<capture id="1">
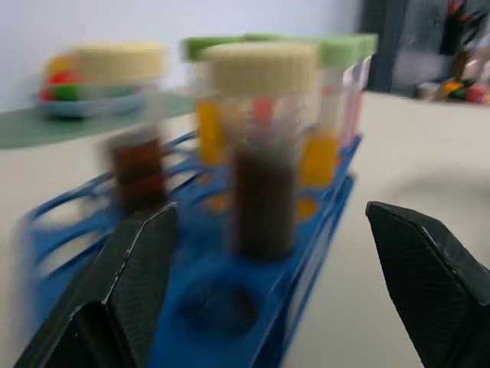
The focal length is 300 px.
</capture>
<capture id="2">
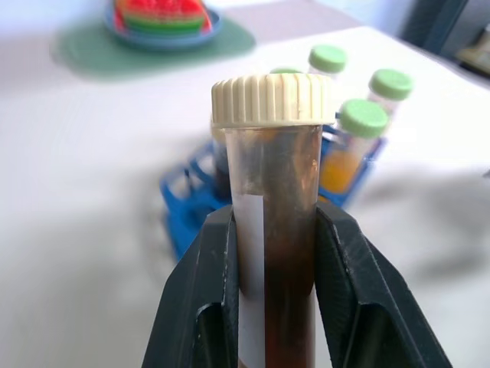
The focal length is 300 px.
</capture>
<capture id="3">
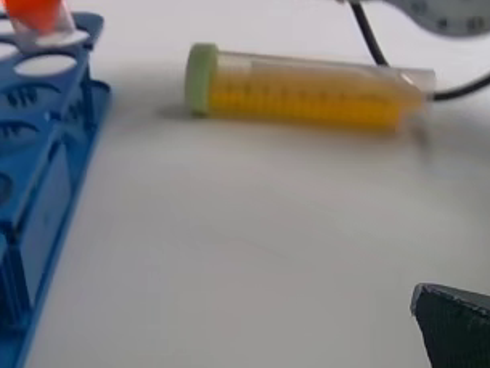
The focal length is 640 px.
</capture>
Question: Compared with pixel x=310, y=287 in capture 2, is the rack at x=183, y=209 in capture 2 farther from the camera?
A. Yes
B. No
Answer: A

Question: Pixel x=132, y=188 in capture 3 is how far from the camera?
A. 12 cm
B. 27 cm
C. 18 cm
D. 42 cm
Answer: B

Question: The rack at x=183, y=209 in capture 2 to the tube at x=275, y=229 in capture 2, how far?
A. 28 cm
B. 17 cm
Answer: B

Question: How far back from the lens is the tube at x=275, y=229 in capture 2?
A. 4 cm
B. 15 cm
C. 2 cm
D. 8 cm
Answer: D

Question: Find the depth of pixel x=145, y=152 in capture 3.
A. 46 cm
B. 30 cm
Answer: B

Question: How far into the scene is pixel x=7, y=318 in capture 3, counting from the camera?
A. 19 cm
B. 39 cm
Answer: A

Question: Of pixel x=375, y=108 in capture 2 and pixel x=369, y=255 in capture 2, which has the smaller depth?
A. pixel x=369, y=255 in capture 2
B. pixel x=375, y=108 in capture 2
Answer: A

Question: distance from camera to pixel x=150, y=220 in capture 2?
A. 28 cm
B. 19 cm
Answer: A

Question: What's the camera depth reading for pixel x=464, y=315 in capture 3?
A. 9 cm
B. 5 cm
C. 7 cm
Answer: A

